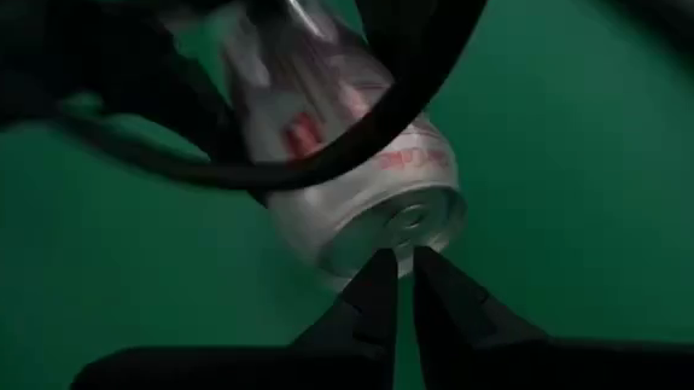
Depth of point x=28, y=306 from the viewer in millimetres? About 245 mm.
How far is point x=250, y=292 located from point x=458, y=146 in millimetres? About 153 mm.
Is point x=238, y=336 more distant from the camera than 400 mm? No.
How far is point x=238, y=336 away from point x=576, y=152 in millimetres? About 220 mm.
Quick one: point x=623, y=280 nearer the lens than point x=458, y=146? Yes.
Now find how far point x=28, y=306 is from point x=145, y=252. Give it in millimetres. About 77 mm.
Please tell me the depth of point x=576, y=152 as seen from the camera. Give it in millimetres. About 230 mm.
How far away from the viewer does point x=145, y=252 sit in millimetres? About 249 mm.
